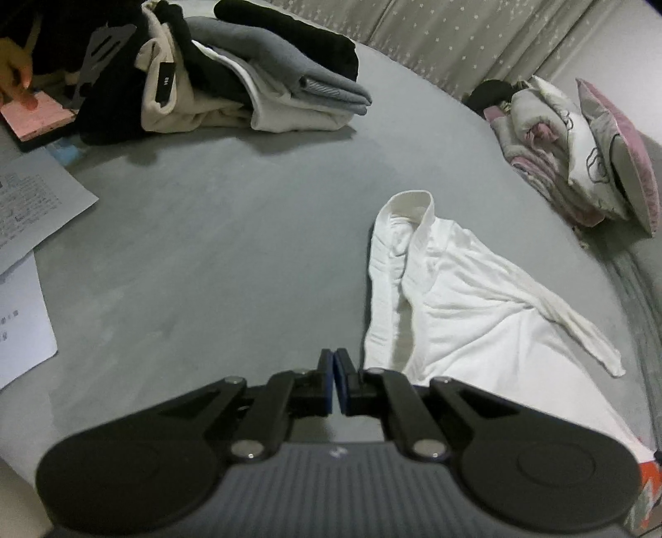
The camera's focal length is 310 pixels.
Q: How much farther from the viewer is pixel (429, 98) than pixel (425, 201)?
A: 57.0 cm
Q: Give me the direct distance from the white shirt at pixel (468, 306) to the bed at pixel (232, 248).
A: 22.6 cm
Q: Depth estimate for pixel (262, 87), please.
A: 25.4 cm
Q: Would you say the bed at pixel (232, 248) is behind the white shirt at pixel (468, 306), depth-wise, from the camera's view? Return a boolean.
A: False
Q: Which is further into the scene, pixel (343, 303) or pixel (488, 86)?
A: Pixel (488, 86)
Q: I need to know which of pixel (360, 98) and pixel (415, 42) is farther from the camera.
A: Pixel (415, 42)
